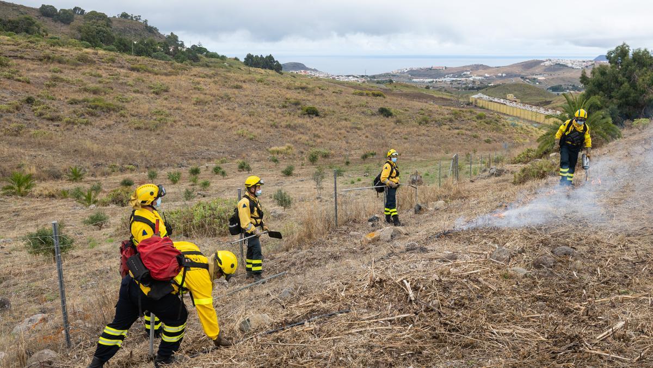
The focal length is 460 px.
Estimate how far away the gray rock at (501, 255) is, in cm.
555.1
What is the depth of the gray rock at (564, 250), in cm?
552.0
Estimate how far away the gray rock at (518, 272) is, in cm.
517.6
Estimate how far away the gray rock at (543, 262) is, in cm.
528.1
